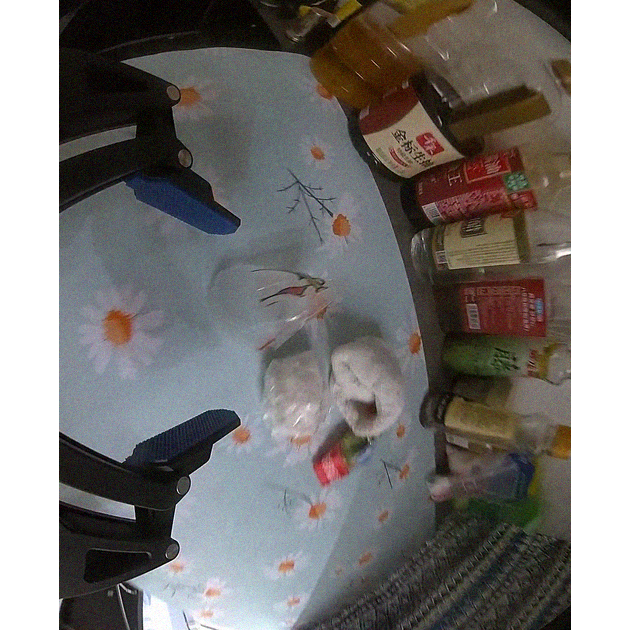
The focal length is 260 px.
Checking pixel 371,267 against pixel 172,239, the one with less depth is pixel 172,239.
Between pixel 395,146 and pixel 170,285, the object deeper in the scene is pixel 395,146.
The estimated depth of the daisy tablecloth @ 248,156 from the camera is 6.8 inches.
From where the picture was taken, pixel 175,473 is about 2.5 inches away.
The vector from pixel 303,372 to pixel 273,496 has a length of 5.1 inches.
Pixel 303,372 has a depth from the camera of 6.3 inches.
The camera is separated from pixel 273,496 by 7.2 inches.
